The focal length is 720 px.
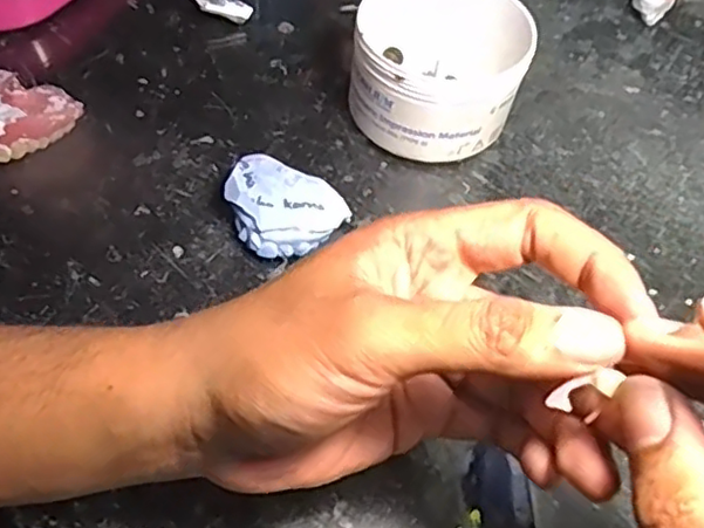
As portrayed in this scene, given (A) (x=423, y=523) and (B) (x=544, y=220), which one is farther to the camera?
(A) (x=423, y=523)

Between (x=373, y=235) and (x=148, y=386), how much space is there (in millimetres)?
82

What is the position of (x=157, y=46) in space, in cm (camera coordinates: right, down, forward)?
(-12.1, -13.6, 43.5)

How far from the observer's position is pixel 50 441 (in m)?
0.213

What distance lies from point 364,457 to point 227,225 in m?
0.163

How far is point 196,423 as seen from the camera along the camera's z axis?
0.685ft

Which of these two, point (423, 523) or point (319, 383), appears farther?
point (423, 523)

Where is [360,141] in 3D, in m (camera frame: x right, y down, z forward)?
(0.004, -0.069, 0.404)

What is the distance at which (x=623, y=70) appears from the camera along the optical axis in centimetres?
45.8

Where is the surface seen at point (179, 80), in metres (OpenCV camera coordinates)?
(-0.103, -0.110, 0.420)

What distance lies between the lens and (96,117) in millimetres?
393

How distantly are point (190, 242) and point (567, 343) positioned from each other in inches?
8.45

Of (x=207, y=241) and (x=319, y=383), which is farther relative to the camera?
(x=207, y=241)

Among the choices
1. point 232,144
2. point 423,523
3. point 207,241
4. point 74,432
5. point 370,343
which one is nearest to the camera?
point 370,343

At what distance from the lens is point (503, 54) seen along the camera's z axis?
14.52 inches

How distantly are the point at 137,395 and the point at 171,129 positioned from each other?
0.720 ft

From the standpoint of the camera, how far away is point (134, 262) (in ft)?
1.125

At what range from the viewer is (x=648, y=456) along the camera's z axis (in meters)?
0.172

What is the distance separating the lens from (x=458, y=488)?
296 millimetres

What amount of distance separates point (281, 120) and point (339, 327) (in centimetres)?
23.9

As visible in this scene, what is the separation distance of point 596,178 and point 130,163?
254 mm

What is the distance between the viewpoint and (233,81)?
0.423 meters

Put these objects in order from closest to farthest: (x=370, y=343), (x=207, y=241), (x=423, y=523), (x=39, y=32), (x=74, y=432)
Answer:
(x=370, y=343) < (x=74, y=432) < (x=423, y=523) < (x=207, y=241) < (x=39, y=32)
